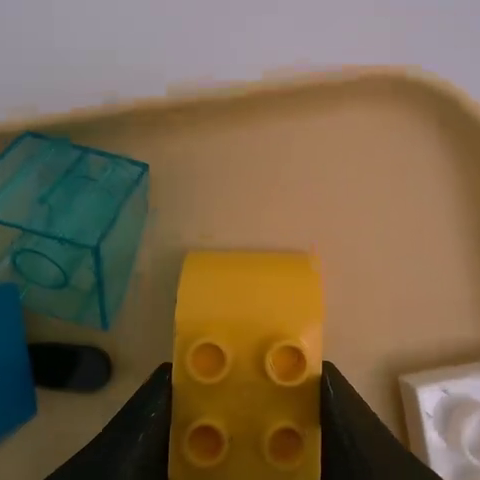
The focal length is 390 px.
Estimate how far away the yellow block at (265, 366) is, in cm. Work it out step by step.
True span ≈ 3.1 cm
Edge pixels: (174, 365), (320, 367)
Span in the image = sqrt((320 - 174)^2 + (367 - 365)^2) = 146 px
Depth = focal length * true span / span in the image = 390 * 3.1 / 146 = 8.3 cm
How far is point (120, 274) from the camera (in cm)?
9.8
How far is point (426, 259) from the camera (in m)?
0.105
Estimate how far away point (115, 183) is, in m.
0.095
